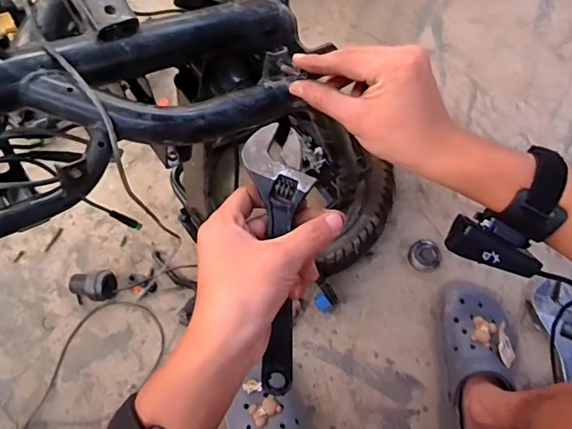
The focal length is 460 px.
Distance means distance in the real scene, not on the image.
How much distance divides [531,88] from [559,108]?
0.212 feet

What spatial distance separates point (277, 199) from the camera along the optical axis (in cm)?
33.0

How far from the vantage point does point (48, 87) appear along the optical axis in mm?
330

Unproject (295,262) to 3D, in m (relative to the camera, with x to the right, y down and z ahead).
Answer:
(0.006, 0.030, 0.290)

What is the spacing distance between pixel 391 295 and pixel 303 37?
0.54 metres

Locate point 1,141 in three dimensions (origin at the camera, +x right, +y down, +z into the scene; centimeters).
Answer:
(-21.6, -5.5, 33.8)

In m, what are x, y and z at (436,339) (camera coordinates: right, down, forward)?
(0.237, 0.197, 0.732)

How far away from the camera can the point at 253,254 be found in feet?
0.94

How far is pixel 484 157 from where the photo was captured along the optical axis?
13.20 inches

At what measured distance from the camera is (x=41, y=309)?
0.77 meters

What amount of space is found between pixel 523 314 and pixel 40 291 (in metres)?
0.81

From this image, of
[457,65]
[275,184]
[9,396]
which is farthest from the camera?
[457,65]

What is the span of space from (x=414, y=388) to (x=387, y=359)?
0.06 m

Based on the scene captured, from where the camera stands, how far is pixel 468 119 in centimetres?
89.1

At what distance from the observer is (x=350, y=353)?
73.7 cm

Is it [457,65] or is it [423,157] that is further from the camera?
[457,65]

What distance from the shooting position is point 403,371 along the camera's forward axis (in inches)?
28.64

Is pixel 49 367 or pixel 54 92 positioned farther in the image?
pixel 49 367

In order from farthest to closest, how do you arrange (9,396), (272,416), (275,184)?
(9,396), (272,416), (275,184)

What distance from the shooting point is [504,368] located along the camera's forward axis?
0.65 meters

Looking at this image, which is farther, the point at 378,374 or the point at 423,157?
the point at 378,374

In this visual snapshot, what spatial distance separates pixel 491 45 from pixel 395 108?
756 mm

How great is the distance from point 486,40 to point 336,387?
2.446 feet
